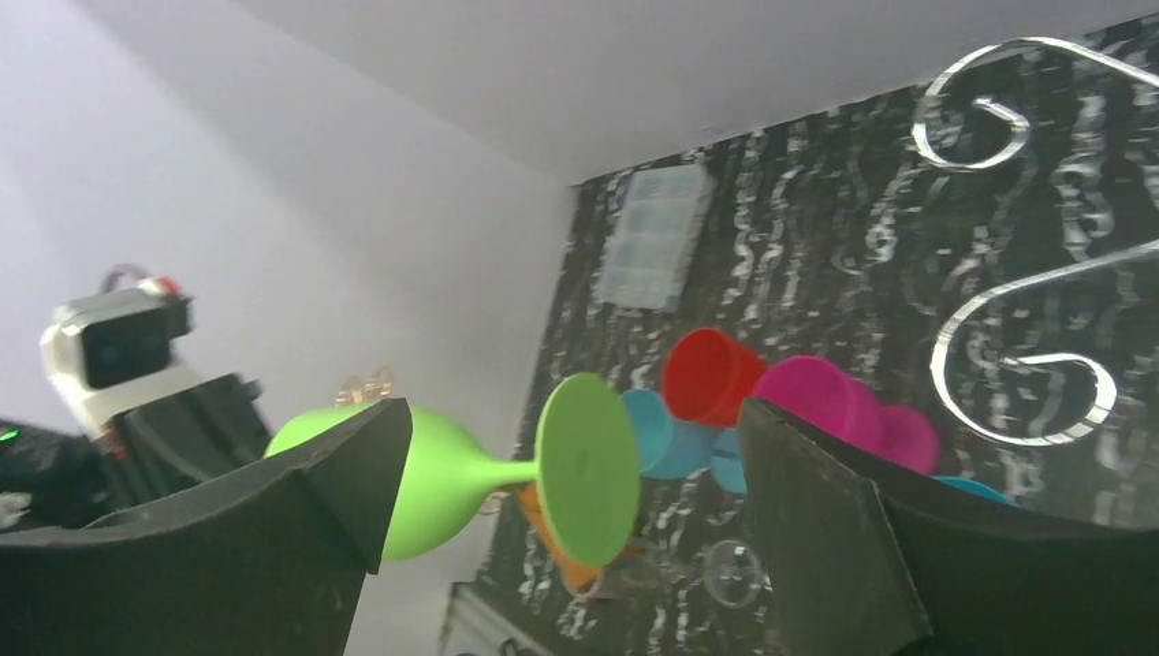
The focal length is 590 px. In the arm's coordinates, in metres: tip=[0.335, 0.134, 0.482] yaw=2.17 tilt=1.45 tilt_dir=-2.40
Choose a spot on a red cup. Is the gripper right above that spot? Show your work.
Red cup: pixel (714, 368)
Where the gripper would land: (1063, 569)
Gap right in the image ≈ -0.185 m
Gap up in the image ≈ 0.190 m
Image right, in the arm's axes = (cos(yaw), sin(yaw)) = (cos(2.17), sin(2.17)) = (-0.564, 0.826)
Image up, in the arm's axes = (-sin(yaw), cos(yaw)) = (-0.826, -0.564)
Move = gap right · image right + gap up · image up = -0.185 · (-0.564, 0.826) + 0.190 · (-0.826, -0.564) = (-0.053, -0.260) m
Target = tip + move = (0.335, 0.134) + (-0.053, -0.260) = (0.282, -0.126) m
Distance to move = √((-0.053)² + (-0.260)²) = 0.265 m
Lined up (within 0.02 m)? 0.265 ≥ 0.02, so no
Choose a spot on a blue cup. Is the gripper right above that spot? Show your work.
Blue cup: pixel (674, 443)
Where the gripper would land: (1063, 569)
Gap right in the image ≈ -0.219 m
Gap up in the image ≈ 0.119 m
Image right, in the arm's axes = (cos(yaw), sin(yaw)) = (cos(2.17), sin(2.17)) = (-0.564, 0.826)
Image up, in the arm's axes = (-sin(yaw), cos(yaw)) = (-0.826, -0.564)
Move = gap right · image right + gap up · image up = -0.219 · (-0.564, 0.826) + 0.119 · (-0.826, -0.564) = (0.025, -0.248) m
Target = tip + move = (0.335, 0.134) + (0.025, -0.248) = (0.360, -0.114) m
Distance to move = √(0.025² + (-0.248)²) = 0.249 m
Lined up (within 0.02 m)? 0.249 ≥ 0.02, so no
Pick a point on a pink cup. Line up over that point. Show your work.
Pink cup: pixel (807, 386)
Where the gripper would land: (1063, 569)
Gap right in the image ≈ -0.092 m
Gap up in the image ≈ 0.134 m
Image right, in the arm's axes = (cos(yaw), sin(yaw)) = (cos(2.17), sin(2.17)) = (-0.564, 0.826)
Image up, in the arm's axes = (-sin(yaw), cos(yaw)) = (-0.826, -0.564)
Move = gap right · image right + gap up · image up = -0.092 · (-0.564, 0.826) + 0.134 · (-0.826, -0.564) = (-0.059, -0.152) m
Target = tip + move = (0.335, 0.134) + (-0.059, -0.152) = (0.276, -0.018) m
Distance to move = √((-0.059)² + (-0.152)²) = 0.163 m
Lined up before moving (within 0.02 m)? 0.163 ≥ 0.02, so no
